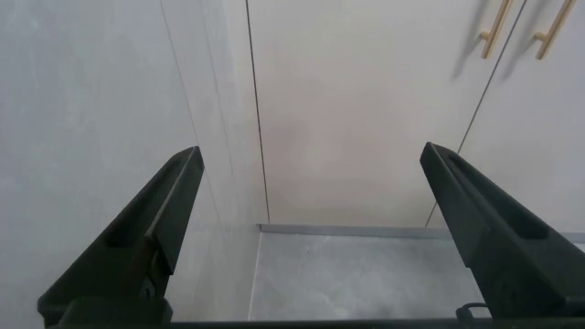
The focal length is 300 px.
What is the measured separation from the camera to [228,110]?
459mm

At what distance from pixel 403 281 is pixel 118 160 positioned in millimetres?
757

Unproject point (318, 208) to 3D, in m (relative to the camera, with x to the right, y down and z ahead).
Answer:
(0.065, 0.102, 0.730)

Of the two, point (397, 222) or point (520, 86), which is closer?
point (520, 86)

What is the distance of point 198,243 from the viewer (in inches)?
13.13

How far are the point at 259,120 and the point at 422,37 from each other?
0.309 m

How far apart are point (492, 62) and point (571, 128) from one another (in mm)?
244

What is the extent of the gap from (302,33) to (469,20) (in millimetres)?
254

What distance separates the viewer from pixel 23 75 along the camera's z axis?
4.94 inches

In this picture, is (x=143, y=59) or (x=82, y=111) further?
(x=143, y=59)

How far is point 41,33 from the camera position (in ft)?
0.434

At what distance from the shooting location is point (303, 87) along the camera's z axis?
0.519m

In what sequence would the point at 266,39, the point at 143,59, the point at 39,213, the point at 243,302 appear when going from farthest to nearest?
the point at 243,302
the point at 266,39
the point at 143,59
the point at 39,213

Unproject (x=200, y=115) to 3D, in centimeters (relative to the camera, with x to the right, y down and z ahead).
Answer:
(-10.2, -5.8, 33.0)

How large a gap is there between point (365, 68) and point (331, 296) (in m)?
0.546

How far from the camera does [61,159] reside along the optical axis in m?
0.145

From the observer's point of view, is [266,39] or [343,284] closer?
[266,39]

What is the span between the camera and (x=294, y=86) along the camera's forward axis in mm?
518

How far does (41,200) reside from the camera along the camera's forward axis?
0.466 ft

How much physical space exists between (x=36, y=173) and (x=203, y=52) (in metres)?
0.242

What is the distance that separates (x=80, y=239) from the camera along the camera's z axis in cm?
16.3

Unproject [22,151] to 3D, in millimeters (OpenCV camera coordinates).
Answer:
(-118, -7, 127)

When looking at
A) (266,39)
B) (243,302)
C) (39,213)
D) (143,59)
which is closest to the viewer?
(39,213)
